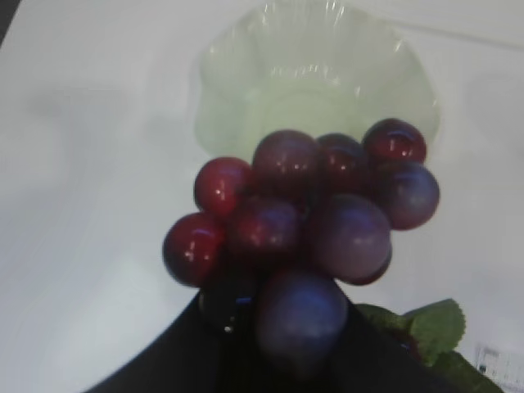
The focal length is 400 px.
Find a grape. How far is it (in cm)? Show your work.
Position in the image: (303, 306)
Edges: (274, 364), (320, 276)
Span in pixels = sqrt((320 - 274)^2 + (364 - 276)^2) = 99 px
Physical span ≈ 2.0 cm
Depth = focal length * physical span / span in pixels = 400 * 2.0 / 99 = 8.1 cm
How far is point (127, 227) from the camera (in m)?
0.367
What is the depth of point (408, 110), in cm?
38.1
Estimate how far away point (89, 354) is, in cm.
32.8
